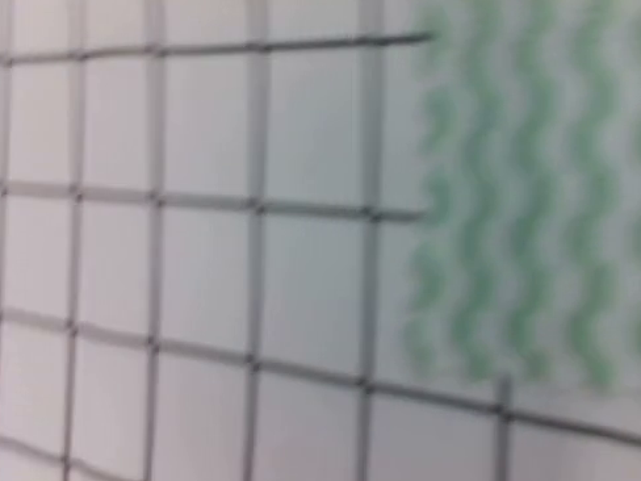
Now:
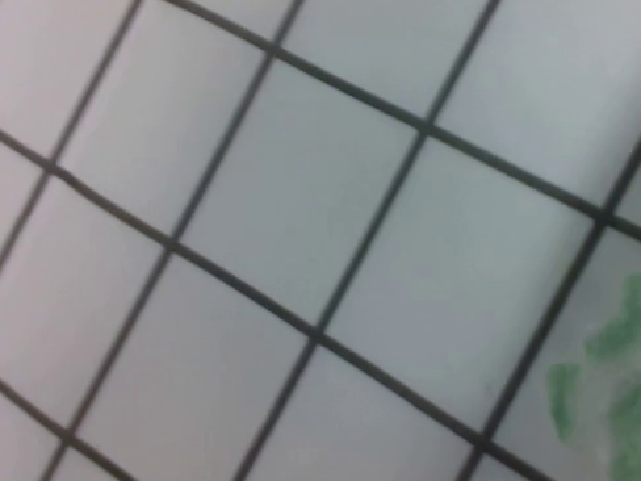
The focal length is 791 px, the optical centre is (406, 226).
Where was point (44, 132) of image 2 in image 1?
[82, 283]
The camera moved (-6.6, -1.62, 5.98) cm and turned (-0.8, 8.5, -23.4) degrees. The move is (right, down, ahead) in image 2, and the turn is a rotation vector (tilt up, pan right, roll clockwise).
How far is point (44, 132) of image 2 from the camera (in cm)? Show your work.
Match in image 1: (82, 283)
Lens distortion: small
Without the rotation = (82, 283) rotated by (0.8, -8.5, 23.4) degrees = (-55, 108)
Disparity in x = -55 - 44 = -99 px
Pixels from centre = -55 - 406 = -461 px
Depth = (focal length * move right - pixels from centre * move ahead) / disparity = (791 * (-6.6) - (-461) * 5.98) / (-99) = (-5220.6 - (-2756.78)) / (-99) = -2463.82 / (-99) = 24.9 cm
